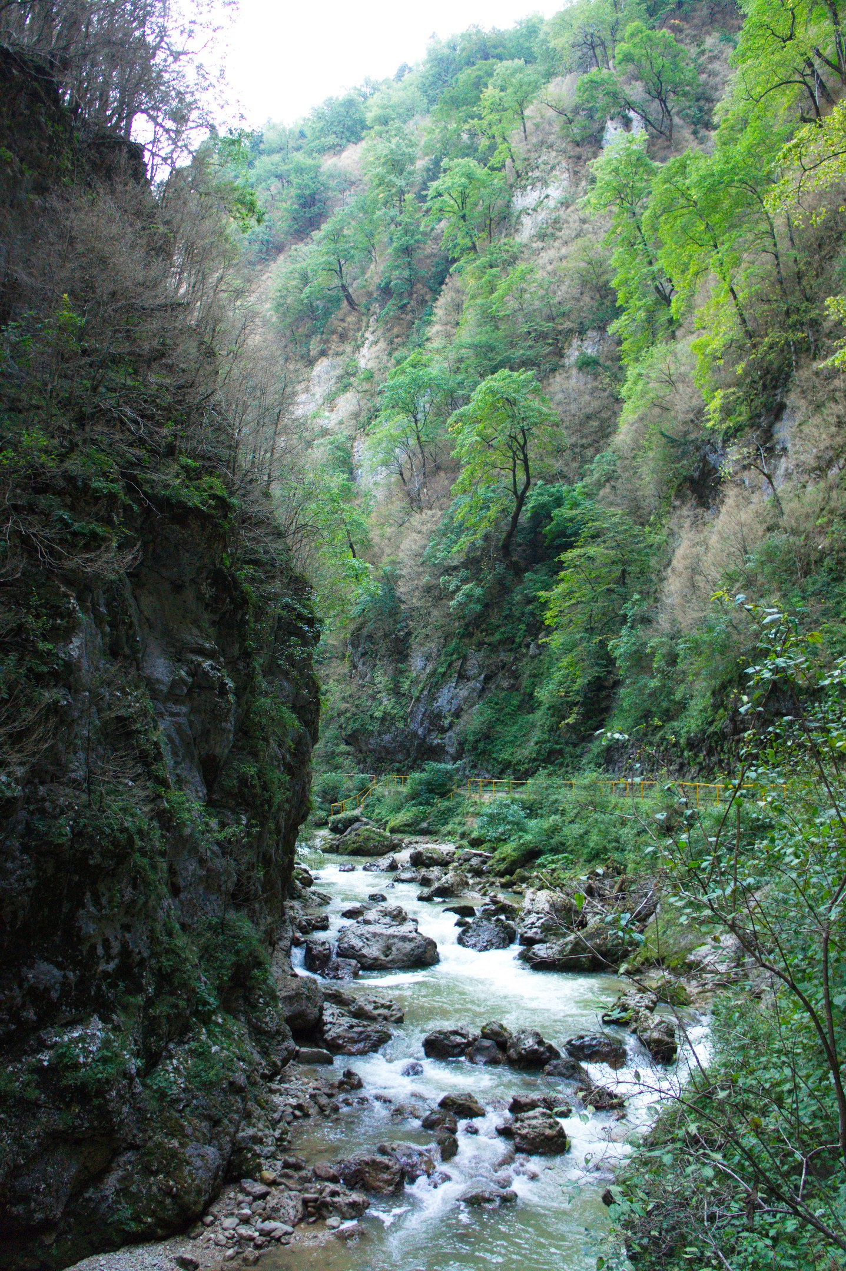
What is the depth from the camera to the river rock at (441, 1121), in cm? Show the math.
Edges: (421, 1119), (457, 1125)
True size across the line of sight ≈ 35.5 cm
Apparent size = √((457 − 421)² + (1125 − 1119)²) = 36 px
Focal length ≈ 690 px
Distance = focal length × true size / apparent size = 690 × 35.5 / 36 = 680.4 cm
